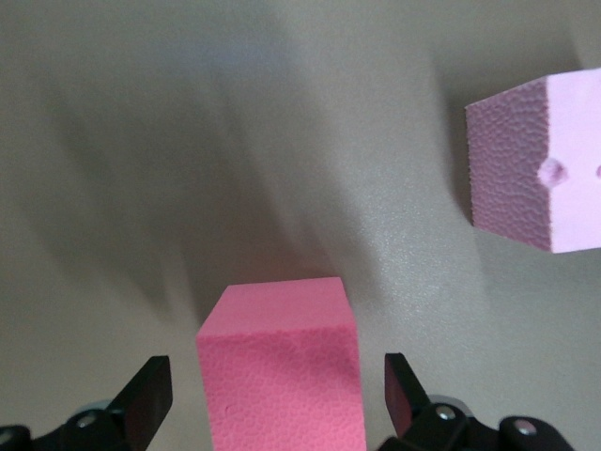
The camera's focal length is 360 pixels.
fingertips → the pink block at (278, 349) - 3.8 cm.
